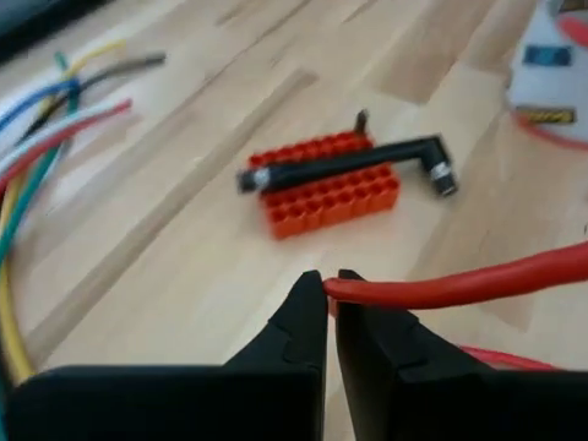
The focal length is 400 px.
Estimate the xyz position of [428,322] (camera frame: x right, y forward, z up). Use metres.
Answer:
(0.055, 0.163, -0.042)

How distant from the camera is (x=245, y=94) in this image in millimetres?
251

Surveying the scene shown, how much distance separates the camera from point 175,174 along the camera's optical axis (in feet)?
0.702

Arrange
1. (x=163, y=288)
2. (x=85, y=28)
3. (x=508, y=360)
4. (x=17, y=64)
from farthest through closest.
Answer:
(x=85, y=28) → (x=17, y=64) → (x=163, y=288) → (x=508, y=360)

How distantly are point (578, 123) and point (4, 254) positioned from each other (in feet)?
0.957

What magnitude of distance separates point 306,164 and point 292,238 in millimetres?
35

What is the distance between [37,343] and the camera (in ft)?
0.528

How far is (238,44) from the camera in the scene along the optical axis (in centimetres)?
28.5

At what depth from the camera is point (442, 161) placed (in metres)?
0.195

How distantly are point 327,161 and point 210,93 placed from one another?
0.109m

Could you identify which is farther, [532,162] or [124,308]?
[532,162]

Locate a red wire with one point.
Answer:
[504, 271]

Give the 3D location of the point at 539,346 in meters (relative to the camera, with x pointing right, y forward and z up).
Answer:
(0.097, 0.156, -0.049)

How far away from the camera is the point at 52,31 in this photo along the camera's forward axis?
30.0 centimetres

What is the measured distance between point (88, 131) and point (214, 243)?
11.7cm

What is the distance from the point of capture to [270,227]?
18.2 centimetres

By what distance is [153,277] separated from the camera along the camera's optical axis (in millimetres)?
178

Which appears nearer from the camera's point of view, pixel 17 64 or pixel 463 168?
pixel 463 168
